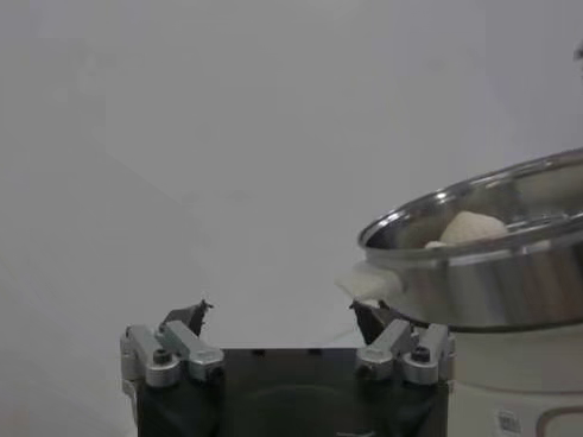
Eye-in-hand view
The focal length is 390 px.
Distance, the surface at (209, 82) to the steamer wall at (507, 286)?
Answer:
Roughly 50.8 cm.
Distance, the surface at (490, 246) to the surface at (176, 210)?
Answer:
Roughly 46.5 cm.
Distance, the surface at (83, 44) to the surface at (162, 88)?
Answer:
Roughly 13.1 cm.
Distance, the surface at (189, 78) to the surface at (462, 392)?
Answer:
Roughly 54.9 cm.
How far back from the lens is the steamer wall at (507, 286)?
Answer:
Roughly 29.4 cm.
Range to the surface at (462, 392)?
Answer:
Roughly 33.2 cm.
